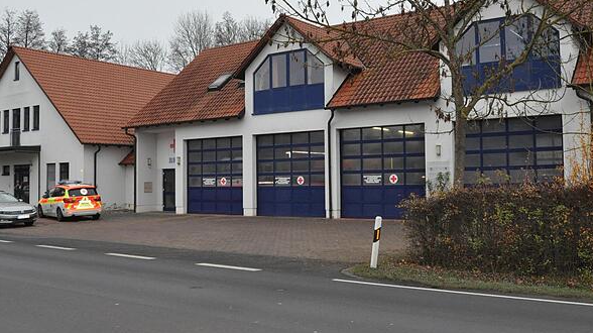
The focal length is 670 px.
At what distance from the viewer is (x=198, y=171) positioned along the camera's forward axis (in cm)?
2967

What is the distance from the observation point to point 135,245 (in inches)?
704

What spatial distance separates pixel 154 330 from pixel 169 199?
2594 centimetres

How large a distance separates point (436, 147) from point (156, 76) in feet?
82.6

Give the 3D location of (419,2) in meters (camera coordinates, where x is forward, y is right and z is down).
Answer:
(13.38, 2.45, -3.27)

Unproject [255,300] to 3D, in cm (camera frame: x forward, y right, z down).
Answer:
(938, -57, 186)

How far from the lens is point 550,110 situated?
805 inches

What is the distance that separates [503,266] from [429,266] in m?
1.41

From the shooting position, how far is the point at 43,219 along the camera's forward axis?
29.1 m

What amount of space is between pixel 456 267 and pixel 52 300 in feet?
23.0

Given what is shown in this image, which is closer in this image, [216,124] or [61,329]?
[61,329]

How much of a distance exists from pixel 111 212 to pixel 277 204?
34.1 feet

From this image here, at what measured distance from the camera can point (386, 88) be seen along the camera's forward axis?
2382cm

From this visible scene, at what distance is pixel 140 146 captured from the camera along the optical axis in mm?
32409

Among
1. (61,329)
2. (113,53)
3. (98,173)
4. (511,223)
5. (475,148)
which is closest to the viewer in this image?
(61,329)

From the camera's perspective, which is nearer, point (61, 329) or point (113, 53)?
point (61, 329)

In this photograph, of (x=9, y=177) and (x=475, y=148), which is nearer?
(x=475, y=148)

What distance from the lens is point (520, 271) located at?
11.6m

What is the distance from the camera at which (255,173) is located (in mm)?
27576

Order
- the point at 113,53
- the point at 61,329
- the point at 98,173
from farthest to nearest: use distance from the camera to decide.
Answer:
the point at 113,53
the point at 98,173
the point at 61,329

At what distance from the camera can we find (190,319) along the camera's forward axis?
7973 millimetres

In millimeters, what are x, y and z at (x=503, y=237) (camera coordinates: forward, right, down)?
(11805, 3618, 1240)

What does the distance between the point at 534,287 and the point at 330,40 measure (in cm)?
608
